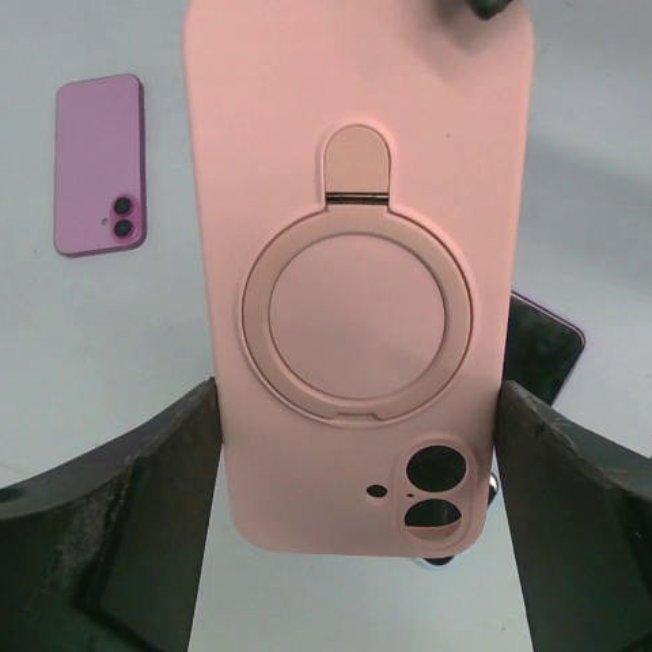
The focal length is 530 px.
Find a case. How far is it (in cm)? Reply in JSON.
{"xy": [357, 270], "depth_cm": 12.5}
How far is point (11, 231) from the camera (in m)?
0.410
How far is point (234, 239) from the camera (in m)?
0.122
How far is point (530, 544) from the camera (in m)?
0.114
